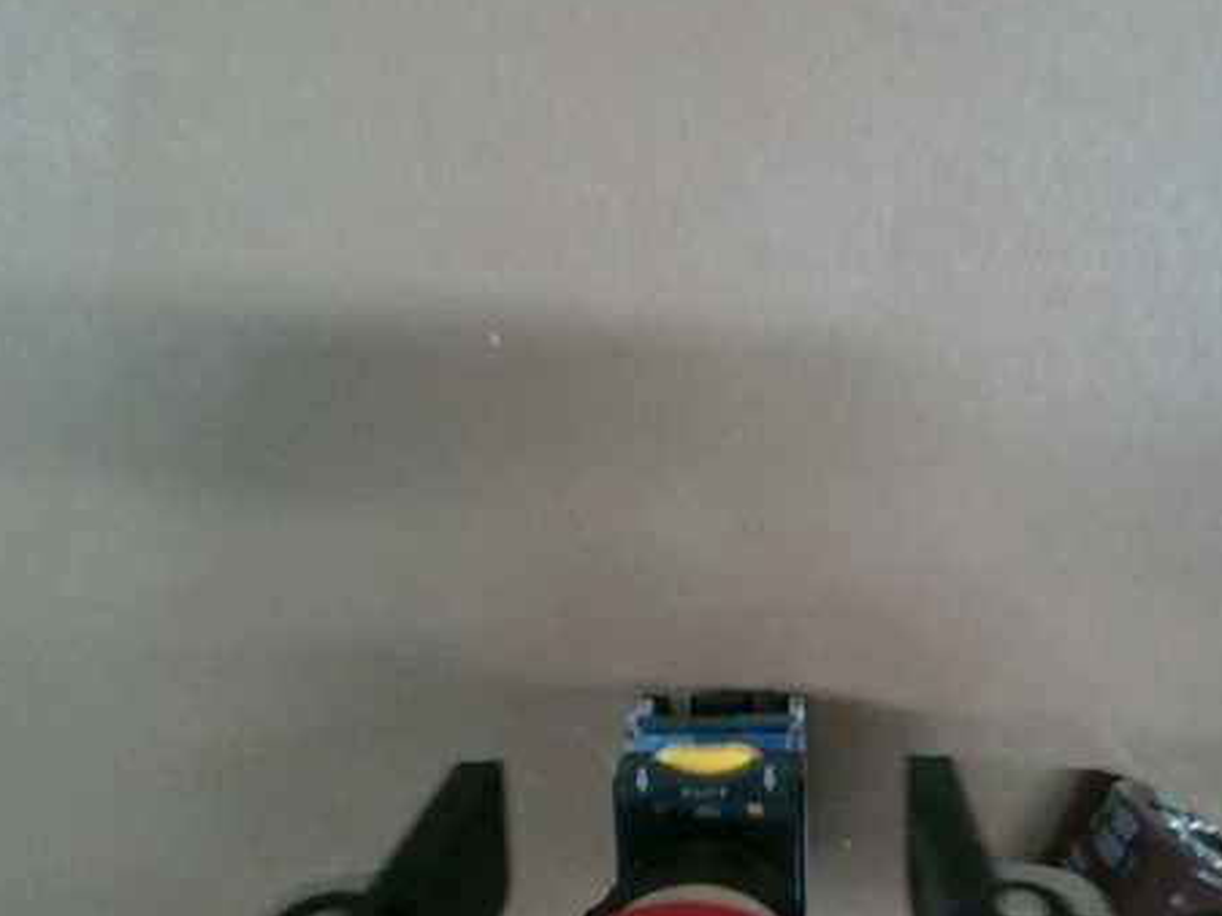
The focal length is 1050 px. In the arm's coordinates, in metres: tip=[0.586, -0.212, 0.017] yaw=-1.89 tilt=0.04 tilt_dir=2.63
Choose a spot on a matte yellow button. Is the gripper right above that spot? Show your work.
Matte yellow button: pixel (700, 760)
Going straight down, the gripper lands at: (706, 809)
Offset right in the picture ≈ 0.000 m
Offset up in the picture ≈ 0.013 m
Picture right, in the arm's axes = (cos(yaw), sin(yaw)) = (cos(-1.89), sin(-1.89)) = (-0.314, -0.949)
Picture up, in the arm's axes = (-sin(yaw), cos(yaw)) = (0.949, -0.314)
Move = offset right × picture right + offset up × picture up = 0.000 × (-0.314, -0.949) + 0.013 × (0.949, -0.314) = (0.012, -0.004) m
New position = tip + move = (0.586, -0.212) + (0.012, -0.004) = (0.598, -0.216) m
Distance to move = √(0.012² + (-0.004)²) = 0.013 m
Lined up (within 0.02 m)? 0.013 < 0.02, so yes
